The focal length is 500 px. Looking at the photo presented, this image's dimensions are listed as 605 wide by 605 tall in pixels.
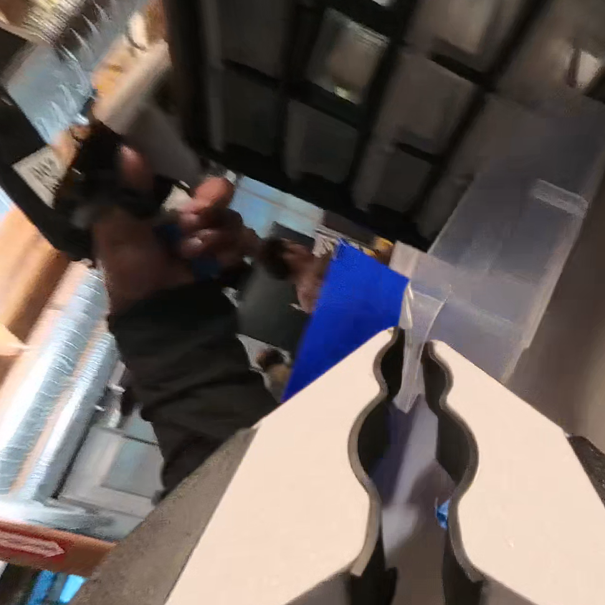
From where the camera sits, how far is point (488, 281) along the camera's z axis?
0.15 m

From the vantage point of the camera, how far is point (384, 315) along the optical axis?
0.59 metres

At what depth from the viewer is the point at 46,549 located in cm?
272.5

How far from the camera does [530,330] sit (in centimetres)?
14.4

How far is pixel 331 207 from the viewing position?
356mm

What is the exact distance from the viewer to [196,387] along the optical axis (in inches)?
15.62

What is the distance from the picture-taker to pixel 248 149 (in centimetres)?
35.4
